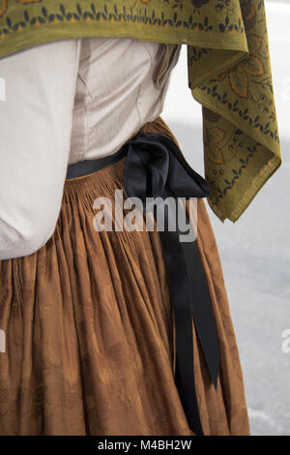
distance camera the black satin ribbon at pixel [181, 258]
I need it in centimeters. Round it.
I'd say 146 cm.
